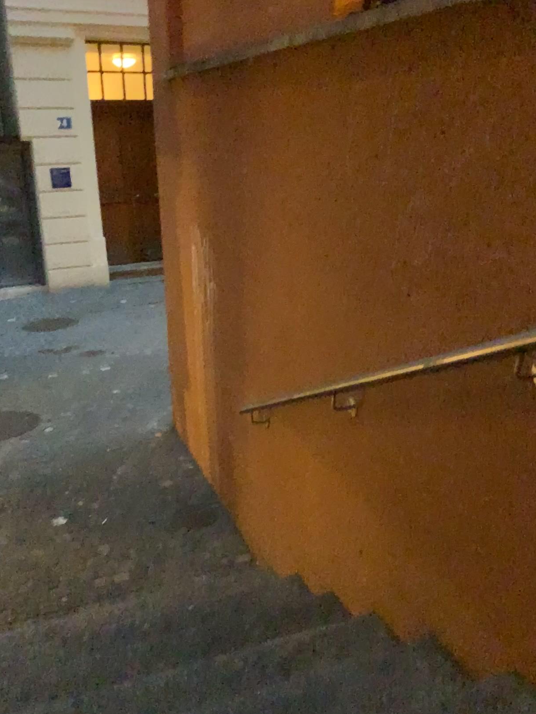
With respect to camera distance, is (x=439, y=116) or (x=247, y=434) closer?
(x=439, y=116)

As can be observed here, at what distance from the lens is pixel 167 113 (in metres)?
4.39

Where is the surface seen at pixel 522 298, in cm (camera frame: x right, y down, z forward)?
(56, -13, 154)

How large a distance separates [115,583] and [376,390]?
2.01m

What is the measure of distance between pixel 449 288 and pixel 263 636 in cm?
144

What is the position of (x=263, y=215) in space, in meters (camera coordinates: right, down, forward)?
(-0.02, -0.60, 3.00)

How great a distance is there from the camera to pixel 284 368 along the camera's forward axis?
2980mm

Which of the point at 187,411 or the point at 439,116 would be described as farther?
the point at 187,411

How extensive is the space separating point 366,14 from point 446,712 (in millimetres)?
1794

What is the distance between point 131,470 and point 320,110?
307 cm

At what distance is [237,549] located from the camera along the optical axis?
3820mm

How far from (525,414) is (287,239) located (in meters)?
1.44

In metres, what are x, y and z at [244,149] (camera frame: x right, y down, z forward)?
(-0.11, -0.92, 3.14)

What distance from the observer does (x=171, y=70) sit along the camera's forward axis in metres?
4.23

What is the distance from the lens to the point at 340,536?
262 centimetres

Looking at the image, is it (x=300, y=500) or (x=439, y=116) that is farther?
(x=300, y=500)

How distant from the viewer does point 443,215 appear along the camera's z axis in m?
1.79

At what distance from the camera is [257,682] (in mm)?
2000

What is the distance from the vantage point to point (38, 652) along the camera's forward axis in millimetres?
2667

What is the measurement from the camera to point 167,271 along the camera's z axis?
470cm

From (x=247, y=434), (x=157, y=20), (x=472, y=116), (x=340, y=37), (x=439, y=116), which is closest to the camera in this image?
(x=472, y=116)

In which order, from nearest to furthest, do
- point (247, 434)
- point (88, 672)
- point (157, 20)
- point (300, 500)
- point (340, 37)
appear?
point (340, 37)
point (88, 672)
point (300, 500)
point (247, 434)
point (157, 20)

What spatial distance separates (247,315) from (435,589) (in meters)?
1.70
